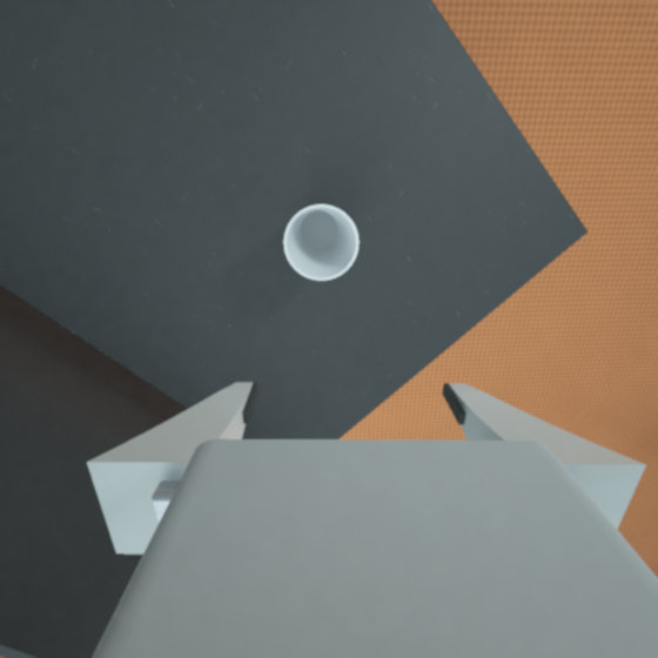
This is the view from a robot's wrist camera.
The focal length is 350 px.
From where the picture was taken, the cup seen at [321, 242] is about 0.510 m away.
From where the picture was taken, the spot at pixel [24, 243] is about 0.494 m away.
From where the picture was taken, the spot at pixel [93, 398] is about 0.650 m away.
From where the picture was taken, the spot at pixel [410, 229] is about 0.513 m away.
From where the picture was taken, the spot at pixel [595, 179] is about 1.117 m away.
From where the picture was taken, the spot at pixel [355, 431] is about 1.474 m away.
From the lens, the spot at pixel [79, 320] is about 0.543 m away.
